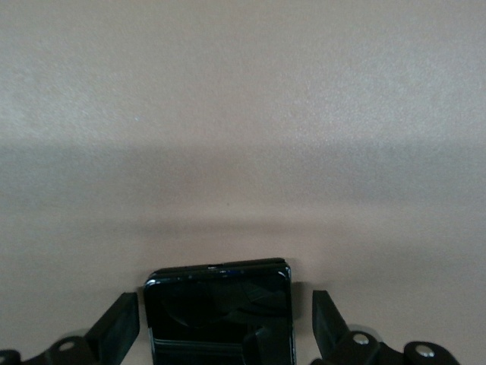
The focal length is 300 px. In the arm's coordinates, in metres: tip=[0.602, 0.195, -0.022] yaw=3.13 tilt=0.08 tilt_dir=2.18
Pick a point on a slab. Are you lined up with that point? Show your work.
Slab: at (220, 319)
Where the gripper would land: (226, 297)
Offset right in the image ≈ -0.003 m
Offset up in the image ≈ 0.000 m
Image right, in the arm's axes = (cos(yaw), sin(yaw)) = (cos(3.13), sin(3.13)) = (-1.000, 0.012)
Image up, in the arm's axes = (-sin(yaw), cos(yaw)) = (-0.012, -1.000)
Move = offset right × image right + offset up × image up = -0.003 × (-1.000, 0.012) + 0.000 × (-0.012, -1.000) = (0.003, 0.000) m
Target = tip + move = (0.602, 0.195) + (0.003, 0.000) = (0.605, 0.195) m
Distance to move = √(0.003² + 0.000²) = 0.003 m
Lined up (within 0.02 m)? 0.003 < 0.02, so yes
